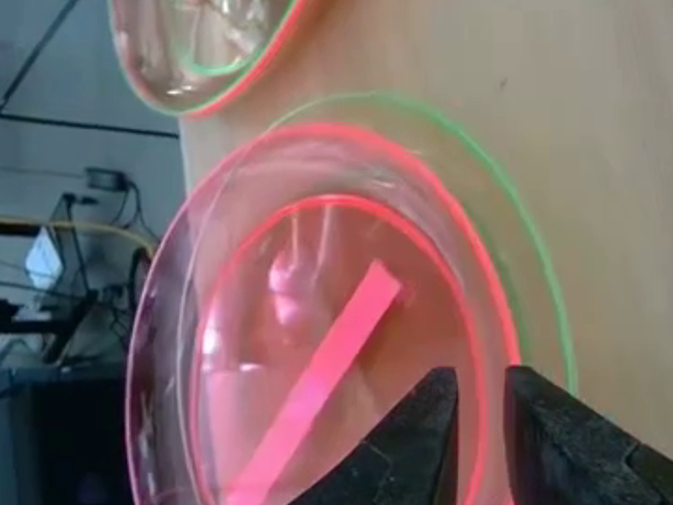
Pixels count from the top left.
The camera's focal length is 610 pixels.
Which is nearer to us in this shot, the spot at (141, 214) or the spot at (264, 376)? Should be the spot at (264, 376).
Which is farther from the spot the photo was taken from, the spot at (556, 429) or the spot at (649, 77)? The spot at (649, 77), by depth.
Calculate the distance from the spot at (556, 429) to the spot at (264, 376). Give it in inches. Close to 4.8 inches.
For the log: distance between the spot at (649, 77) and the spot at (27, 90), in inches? They're about 151.9 inches apart.
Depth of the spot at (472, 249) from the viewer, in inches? It's roughly 5.4 inches from the lens.
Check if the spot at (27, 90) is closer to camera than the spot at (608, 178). nope
